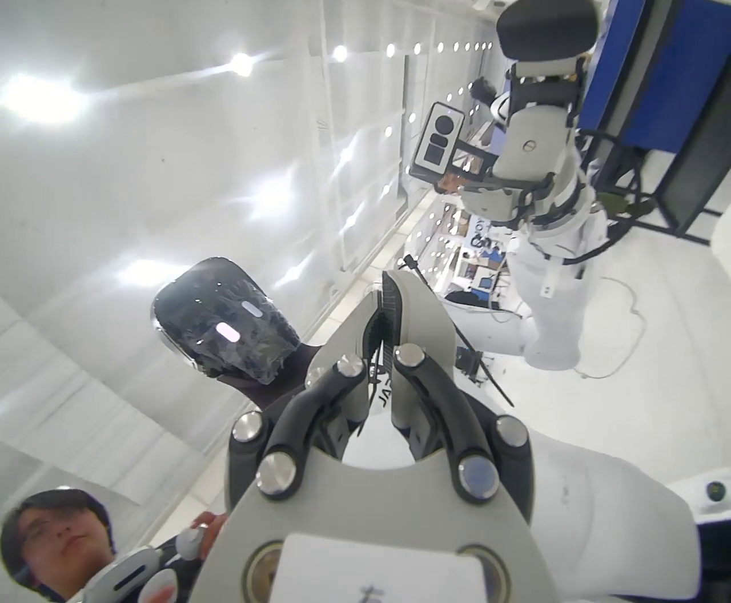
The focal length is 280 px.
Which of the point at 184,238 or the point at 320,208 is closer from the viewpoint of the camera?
the point at 184,238

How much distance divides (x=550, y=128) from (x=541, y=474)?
42.0 cm

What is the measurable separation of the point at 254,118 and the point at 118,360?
3.039 metres

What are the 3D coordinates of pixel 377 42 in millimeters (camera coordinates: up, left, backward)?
(3952, -203, -4110)

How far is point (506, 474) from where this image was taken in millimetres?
62

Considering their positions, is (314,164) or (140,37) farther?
(314,164)

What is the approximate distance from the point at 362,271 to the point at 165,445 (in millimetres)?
4326

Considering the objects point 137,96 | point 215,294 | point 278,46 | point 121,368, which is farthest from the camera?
point 278,46

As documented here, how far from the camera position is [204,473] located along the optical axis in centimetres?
370.8

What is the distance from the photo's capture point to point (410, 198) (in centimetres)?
658.8

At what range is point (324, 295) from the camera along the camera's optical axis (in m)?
5.246

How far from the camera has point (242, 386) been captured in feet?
1.453

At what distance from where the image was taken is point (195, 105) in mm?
2634

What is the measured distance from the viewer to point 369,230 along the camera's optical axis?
588.7 cm

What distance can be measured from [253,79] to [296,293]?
9.817 feet

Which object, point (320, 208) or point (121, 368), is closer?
point (121, 368)

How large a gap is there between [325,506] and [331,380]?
1.27 inches

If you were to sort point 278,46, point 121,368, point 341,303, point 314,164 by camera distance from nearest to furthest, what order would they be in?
point 121,368
point 278,46
point 314,164
point 341,303

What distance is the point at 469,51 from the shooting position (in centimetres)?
542.7

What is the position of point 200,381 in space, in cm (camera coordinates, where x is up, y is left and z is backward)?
(-115.1, 212.4, -348.8)

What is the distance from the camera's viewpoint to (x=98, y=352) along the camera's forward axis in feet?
8.080

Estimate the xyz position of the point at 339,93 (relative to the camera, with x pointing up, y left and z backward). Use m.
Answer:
(2.944, 0.366, -3.944)

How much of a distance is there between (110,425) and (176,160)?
2732 mm
